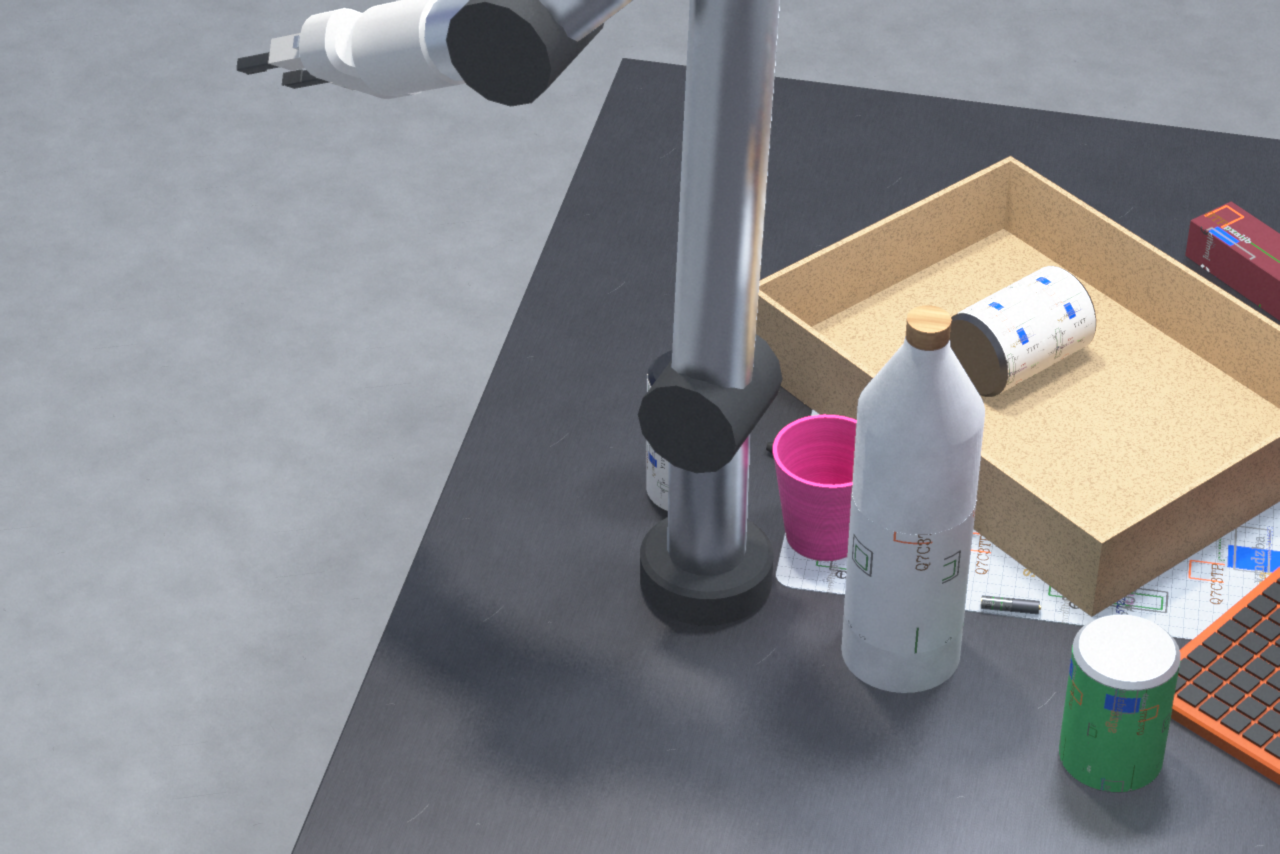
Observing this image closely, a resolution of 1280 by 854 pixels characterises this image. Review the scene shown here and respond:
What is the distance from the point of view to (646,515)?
2.31 metres

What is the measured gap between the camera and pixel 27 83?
424.7cm

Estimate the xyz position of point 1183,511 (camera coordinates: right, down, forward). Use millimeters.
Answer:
(410, 64, 2226)

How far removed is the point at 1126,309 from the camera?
250.5 cm

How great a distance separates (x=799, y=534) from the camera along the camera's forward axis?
2.25m

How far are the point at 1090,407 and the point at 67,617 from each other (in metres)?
1.44

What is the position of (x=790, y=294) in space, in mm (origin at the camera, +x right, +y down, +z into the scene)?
(124, -110, 2442)

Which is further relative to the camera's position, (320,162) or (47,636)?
(320,162)

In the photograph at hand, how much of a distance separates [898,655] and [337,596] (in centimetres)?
139.6

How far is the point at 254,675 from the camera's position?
130.72 inches

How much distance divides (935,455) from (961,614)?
0.576 ft

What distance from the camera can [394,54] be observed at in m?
1.99

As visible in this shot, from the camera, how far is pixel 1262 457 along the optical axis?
7.426 feet

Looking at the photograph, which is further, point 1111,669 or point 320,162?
point 320,162

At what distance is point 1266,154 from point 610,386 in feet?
2.25

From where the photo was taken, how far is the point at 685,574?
220.2 cm

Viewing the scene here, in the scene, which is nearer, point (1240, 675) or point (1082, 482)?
point (1240, 675)

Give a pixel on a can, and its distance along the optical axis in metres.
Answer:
(1118, 703), 2.020 metres

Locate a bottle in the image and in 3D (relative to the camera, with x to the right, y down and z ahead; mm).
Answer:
(912, 512), at (189, 59, 2045)
